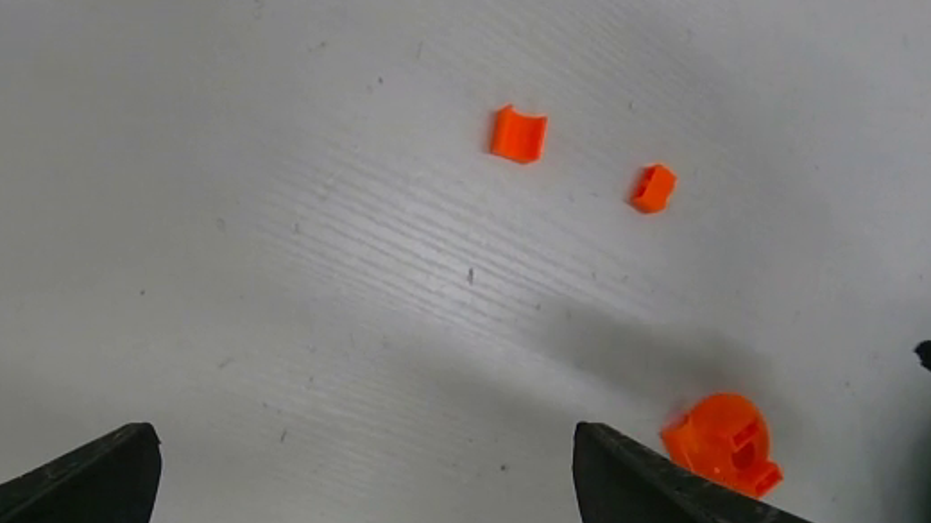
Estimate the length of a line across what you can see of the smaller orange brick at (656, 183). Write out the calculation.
Real span ~ 1.9 cm
Opposite edges: (642, 212), (665, 167)
Apparent span = sqrt((665 - 642)**2 + (212 - 167)**2) = 51 px
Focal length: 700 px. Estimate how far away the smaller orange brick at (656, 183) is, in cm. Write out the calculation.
Distance from the camera = focal length * real span / apparent span = 700 * 1.9 / 51 = 26.1 cm
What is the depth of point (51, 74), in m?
0.208
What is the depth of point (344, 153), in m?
0.237
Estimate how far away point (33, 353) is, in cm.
21.3
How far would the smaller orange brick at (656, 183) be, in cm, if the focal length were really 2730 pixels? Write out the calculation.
Distance from the camera = focal length * real span / apparent span = 2730 * 1.9 / 51 = 101.7 cm
